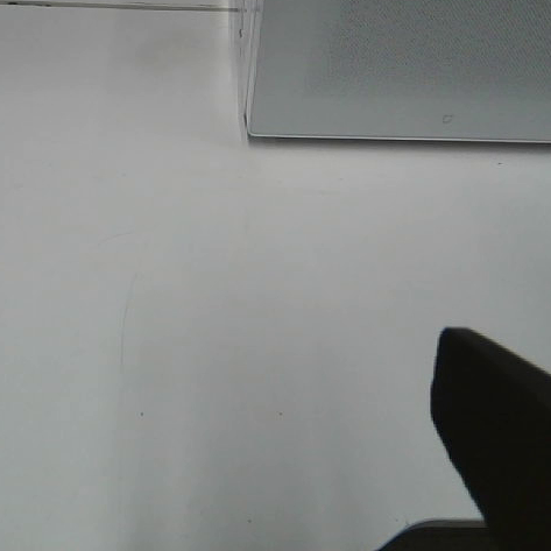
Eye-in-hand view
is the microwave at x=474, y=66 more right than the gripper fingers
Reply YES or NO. YES
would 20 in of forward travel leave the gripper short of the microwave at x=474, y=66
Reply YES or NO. NO
